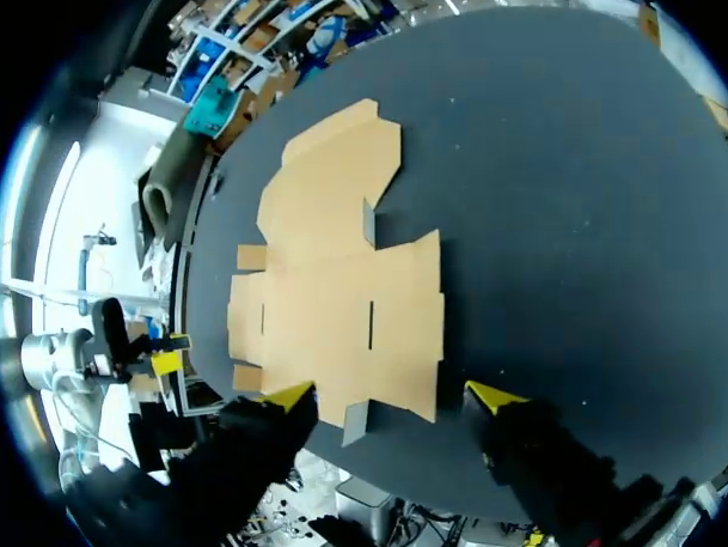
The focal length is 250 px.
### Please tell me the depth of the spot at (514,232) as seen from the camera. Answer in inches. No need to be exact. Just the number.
6

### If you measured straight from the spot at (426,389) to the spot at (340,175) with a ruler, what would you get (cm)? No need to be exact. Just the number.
25

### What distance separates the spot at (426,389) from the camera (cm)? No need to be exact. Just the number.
16

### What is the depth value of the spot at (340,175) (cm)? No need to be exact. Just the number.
29

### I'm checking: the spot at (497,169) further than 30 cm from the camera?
no

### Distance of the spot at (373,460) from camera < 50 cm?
yes

